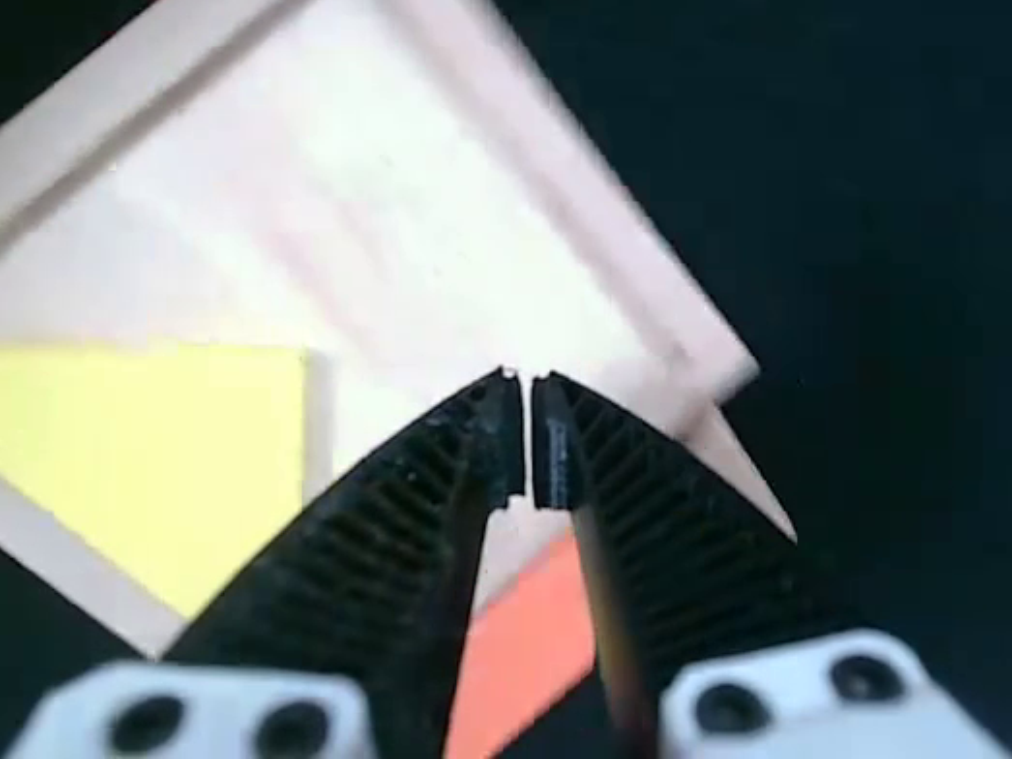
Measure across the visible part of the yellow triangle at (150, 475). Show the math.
Real size ≈ 4.5 cm
Opposite edges: (150, 349), (150, 593)
Size in the image = 593 - 349 = 244 px
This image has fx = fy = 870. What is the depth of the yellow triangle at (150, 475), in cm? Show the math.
Distance from the camera = focal length · real size / size in the image = 870 · 4.5 / 244 = 16.0 cm
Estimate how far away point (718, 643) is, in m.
0.08
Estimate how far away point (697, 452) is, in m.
0.18
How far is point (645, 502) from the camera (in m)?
0.10
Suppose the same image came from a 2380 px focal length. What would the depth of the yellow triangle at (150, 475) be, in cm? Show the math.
Distance from the camera = focal length · real size / size in the image = 2380 · 4.5 / 244 = 43.9 cm
